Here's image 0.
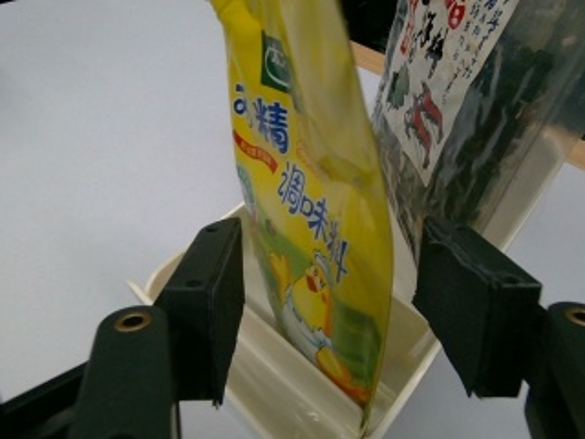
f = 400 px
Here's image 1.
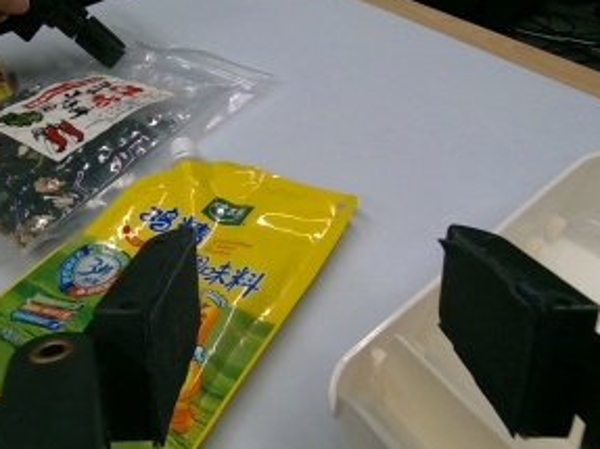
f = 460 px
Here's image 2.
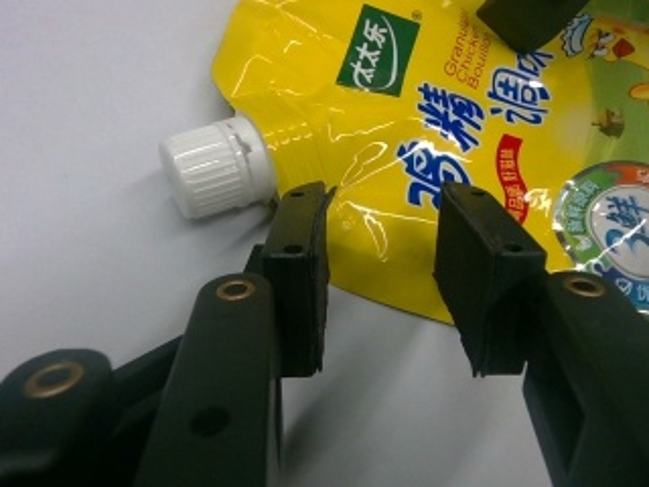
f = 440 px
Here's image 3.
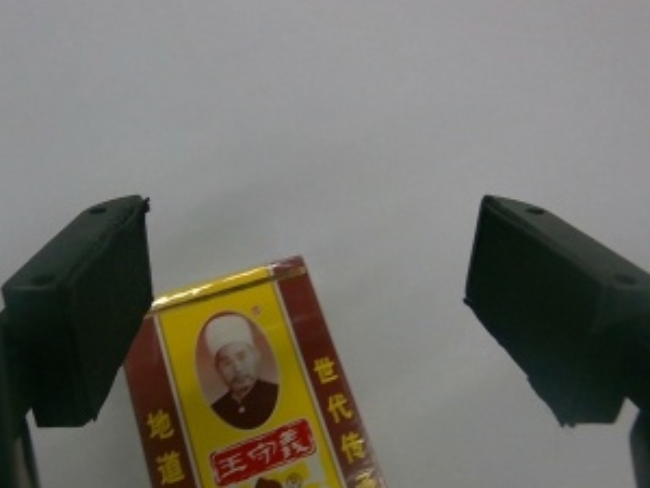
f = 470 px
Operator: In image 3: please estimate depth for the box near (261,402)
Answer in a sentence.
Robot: Looking through the camera, the box near (261,402) is about 0.128 metres away.
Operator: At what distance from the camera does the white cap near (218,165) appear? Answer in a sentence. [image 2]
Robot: In camera coordinates, the white cap near (218,165) has a depth of 0.106 metres.
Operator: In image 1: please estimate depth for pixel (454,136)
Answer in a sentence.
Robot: Pixel (454,136) sits 0.355 metres from the camera.
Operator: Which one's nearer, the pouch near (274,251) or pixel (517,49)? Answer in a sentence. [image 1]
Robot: Between the pouch near (274,251) and pixel (517,49), the one closer to the camera is the pouch near (274,251).
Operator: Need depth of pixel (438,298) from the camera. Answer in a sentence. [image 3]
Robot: Pixel (438,298) sits 0.177 metres from the camera.
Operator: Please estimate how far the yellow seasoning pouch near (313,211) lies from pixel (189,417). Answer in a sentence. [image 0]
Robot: Between the yellow seasoning pouch near (313,211) and pixel (189,417), the distance is 0.155 metres.
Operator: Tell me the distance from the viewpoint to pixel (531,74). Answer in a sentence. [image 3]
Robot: Seen from the camera, pixel (531,74) lies at a depth of 0.231 metres.
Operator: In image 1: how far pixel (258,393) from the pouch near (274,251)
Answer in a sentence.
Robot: The actual distance between pixel (258,393) and the pouch near (274,251) is close to 0.080 metres.
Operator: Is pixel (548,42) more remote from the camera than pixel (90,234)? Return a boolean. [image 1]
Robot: true
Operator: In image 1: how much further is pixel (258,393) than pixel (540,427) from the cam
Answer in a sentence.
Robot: Compared with pixel (540,427), pixel (258,393) is farther from the lens by 0.152 metres.
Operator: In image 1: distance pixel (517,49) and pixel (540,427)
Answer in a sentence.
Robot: The distance from pixel (517,49) to pixel (540,427) is 0.480 metres.
